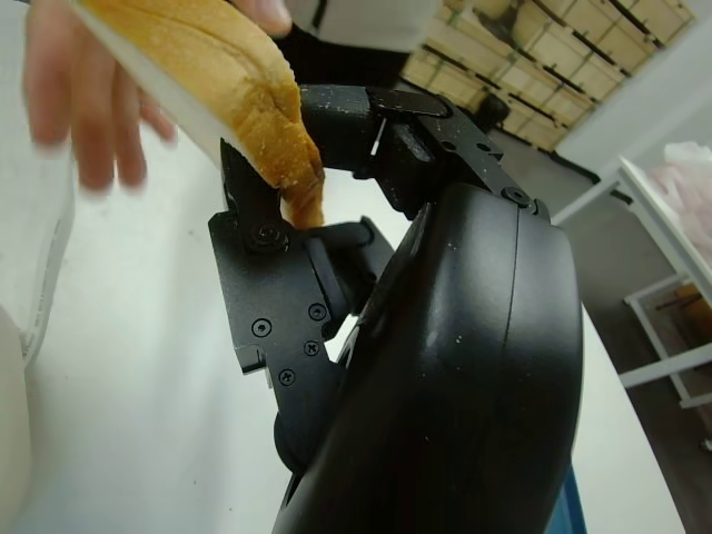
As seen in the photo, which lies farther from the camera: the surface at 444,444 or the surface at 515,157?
The surface at 515,157
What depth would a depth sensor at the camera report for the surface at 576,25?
~2.2 m
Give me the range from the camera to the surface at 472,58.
~2.3 m
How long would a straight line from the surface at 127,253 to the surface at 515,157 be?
~3.1 m
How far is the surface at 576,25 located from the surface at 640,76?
~0.8 m
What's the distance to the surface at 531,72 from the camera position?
~2.4 m
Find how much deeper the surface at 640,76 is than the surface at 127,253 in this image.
~2.2 m
